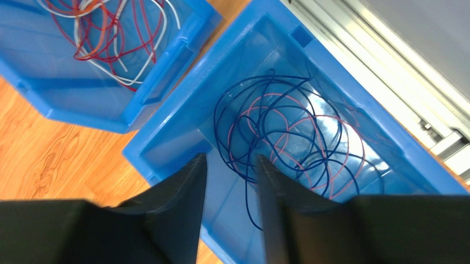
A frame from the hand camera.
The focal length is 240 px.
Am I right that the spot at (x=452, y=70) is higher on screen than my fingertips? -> Yes
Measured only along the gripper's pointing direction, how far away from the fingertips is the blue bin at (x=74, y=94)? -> 3.3 inches
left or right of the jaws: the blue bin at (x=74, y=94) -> Left
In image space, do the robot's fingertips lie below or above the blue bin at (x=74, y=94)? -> Below
